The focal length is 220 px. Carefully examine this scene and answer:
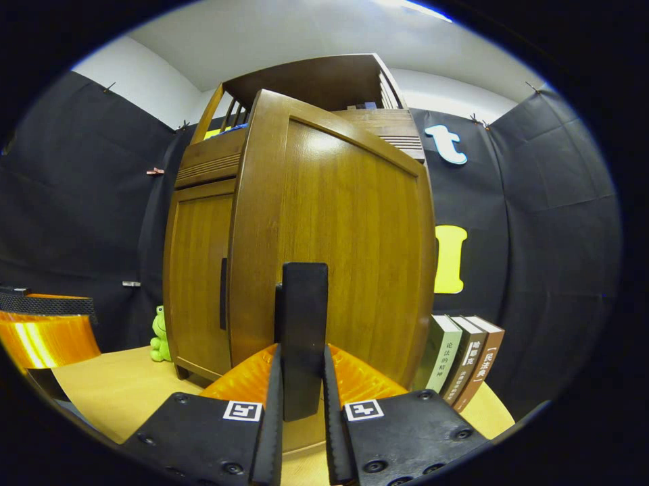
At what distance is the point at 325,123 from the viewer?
0.190m

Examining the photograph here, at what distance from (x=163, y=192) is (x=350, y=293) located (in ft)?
4.045

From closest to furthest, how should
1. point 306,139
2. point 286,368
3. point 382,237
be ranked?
point 286,368 → point 306,139 → point 382,237

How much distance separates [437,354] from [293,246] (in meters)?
0.422

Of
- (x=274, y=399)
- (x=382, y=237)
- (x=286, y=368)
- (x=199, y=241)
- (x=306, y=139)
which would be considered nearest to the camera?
(x=274, y=399)

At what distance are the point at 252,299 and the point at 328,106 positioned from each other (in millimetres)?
927

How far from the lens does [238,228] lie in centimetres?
13.7

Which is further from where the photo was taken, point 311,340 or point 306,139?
point 306,139

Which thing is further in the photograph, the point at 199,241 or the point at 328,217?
the point at 199,241

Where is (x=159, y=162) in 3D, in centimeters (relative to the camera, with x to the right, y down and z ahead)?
(-98.6, -57.8, 94.9)

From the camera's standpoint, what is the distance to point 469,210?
77.3 centimetres

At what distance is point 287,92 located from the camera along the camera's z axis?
0.661 metres

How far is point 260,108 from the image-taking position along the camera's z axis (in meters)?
0.143

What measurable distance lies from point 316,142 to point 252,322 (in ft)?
0.595

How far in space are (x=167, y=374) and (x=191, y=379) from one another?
8.5cm

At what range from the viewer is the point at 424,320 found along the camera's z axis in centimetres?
28.9

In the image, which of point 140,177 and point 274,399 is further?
point 140,177

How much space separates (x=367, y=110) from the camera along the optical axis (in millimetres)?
356

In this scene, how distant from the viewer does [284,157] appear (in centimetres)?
16.2

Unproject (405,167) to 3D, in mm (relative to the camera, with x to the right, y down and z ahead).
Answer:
(117, -120, 273)

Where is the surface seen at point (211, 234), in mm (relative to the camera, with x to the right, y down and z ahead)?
(-225, -21, 393)

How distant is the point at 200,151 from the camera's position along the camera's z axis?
1.437 feet

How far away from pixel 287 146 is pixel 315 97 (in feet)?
2.566
